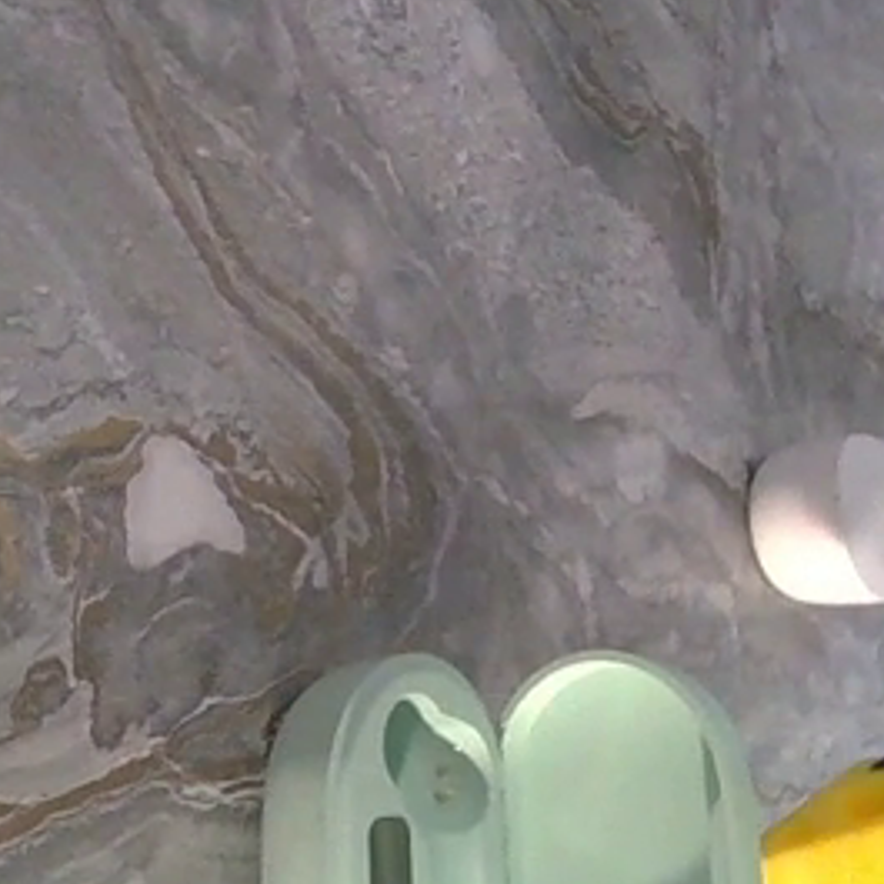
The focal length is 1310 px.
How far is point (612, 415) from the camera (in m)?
0.275
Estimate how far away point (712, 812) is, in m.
0.178
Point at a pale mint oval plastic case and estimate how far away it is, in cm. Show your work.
Location: (555, 858)
Edges: (265, 878), (758, 878)
Apparent size = 758 − 265 = 493 px
True size ≈ 6.7 cm
Distance = focal length × true size ÷ apparent size = 1310 × 6.7 ÷ 493 = 17.8 cm
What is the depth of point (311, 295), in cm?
20.7
